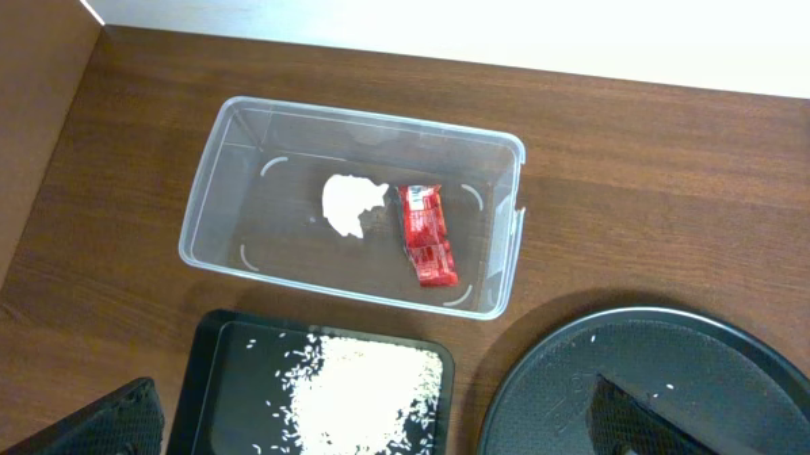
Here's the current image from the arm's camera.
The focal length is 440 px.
Find: distance between gripper tips and the black tray near (224,421). I need it in inches.
17.3
How far am I from the red wrapper near (425,243), measured at the fingertips in inches?
16.1
